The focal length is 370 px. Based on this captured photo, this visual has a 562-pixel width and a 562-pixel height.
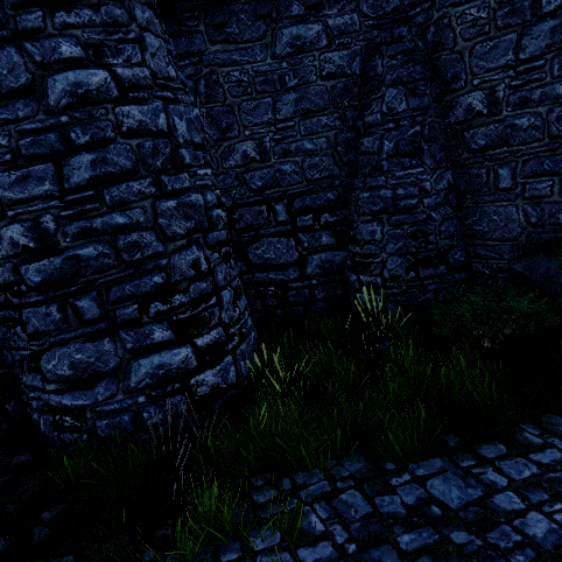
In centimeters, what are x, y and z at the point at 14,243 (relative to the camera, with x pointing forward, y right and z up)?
(492, -377, 54)

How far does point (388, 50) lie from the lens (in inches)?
319

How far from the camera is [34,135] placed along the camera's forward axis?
15.6ft

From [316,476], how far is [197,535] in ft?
4.78

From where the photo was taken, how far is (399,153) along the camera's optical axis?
8.02m

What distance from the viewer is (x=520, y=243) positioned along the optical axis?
8187 millimetres

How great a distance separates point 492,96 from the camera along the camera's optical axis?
25.3 ft

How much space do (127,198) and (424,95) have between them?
6464 mm

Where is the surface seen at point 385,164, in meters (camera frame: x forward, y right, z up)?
(8.14, 2.15, 2.46)

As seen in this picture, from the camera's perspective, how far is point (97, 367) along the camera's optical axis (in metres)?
5.48

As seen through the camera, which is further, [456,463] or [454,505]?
[456,463]

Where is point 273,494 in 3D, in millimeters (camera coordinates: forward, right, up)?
(4189, -107, -2399)

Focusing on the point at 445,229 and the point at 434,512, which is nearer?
the point at 434,512

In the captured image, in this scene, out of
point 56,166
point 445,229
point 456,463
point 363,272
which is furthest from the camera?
point 363,272

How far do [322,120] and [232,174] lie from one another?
2365 millimetres

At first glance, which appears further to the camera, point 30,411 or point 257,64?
point 257,64

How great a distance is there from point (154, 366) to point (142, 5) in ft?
18.3

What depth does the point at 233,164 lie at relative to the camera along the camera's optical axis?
8685mm

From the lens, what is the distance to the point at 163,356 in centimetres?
564

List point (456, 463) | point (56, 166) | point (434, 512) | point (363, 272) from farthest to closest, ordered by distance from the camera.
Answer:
point (363, 272) > point (56, 166) > point (456, 463) > point (434, 512)

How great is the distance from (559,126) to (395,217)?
3.09 meters

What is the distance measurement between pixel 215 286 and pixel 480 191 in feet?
19.8

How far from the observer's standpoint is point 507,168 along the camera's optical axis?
7924mm
